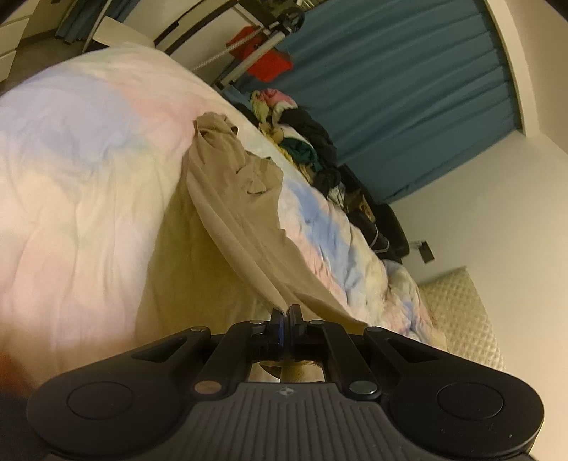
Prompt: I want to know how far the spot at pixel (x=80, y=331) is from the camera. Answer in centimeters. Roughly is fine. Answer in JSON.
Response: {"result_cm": 22}

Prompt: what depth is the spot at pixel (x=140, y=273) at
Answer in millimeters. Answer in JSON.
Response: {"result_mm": 328}

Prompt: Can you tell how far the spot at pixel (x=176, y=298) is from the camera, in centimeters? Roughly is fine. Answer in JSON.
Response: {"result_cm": 36}

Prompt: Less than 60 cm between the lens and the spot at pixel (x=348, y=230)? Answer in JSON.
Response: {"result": false}

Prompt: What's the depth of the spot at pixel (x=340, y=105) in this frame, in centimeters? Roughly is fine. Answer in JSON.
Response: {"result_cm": 161}

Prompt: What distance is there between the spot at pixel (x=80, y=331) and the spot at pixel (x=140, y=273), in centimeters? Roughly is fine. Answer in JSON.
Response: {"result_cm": 12}

